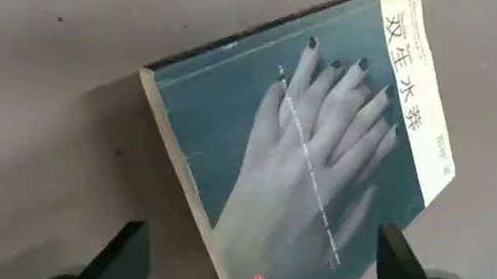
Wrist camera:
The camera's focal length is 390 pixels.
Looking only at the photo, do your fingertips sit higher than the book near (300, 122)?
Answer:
No.
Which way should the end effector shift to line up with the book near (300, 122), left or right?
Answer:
Hmm, right.
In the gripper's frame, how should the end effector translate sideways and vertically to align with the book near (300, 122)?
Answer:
Move the gripper 15 millimetres right and 33 millimetres up.
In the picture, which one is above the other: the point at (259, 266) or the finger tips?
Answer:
In the picture, the finger tips are above the point at (259, 266).
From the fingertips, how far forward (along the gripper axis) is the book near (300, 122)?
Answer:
Still 58 millimetres.
